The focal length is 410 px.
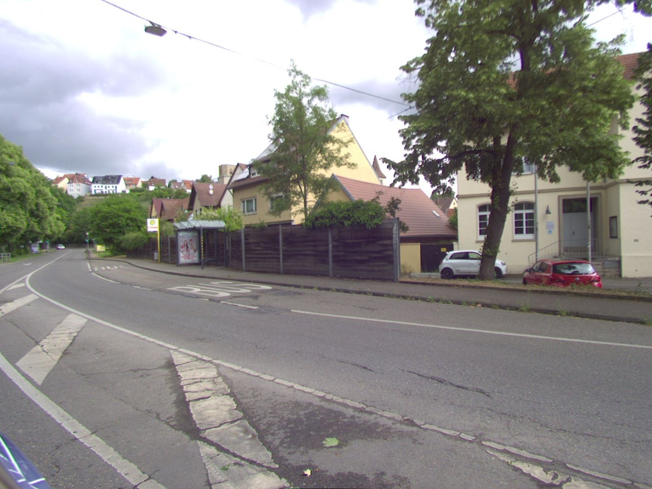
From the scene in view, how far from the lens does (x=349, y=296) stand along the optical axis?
1156 centimetres

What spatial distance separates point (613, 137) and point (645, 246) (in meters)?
9.99

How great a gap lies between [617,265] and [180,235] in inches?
961

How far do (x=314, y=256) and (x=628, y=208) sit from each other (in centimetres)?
1553

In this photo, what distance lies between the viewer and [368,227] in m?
13.7

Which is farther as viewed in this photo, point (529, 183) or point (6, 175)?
point (6, 175)

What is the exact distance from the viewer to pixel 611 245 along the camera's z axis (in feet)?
70.7

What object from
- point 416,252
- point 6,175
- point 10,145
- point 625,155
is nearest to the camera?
point 625,155

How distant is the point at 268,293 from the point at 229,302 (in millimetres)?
1706

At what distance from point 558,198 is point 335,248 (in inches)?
590

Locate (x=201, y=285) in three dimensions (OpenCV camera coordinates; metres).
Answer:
(-4.82, 1.56, 15.79)

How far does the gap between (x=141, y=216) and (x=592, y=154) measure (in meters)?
49.0

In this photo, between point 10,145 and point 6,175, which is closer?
point 6,175

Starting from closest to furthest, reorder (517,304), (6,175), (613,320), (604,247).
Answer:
1. (613,320)
2. (517,304)
3. (604,247)
4. (6,175)

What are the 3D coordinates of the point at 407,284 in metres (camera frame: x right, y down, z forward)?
(2.57, 1.23, 12.81)

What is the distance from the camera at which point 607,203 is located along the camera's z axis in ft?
71.9

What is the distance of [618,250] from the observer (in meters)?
20.3

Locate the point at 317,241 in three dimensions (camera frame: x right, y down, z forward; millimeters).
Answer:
(-352, -113, 15920)

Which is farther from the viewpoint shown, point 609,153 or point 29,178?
point 29,178

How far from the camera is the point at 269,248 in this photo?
18.2m

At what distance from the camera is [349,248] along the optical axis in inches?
580

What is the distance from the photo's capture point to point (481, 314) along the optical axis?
823 cm

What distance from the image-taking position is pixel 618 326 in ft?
22.5
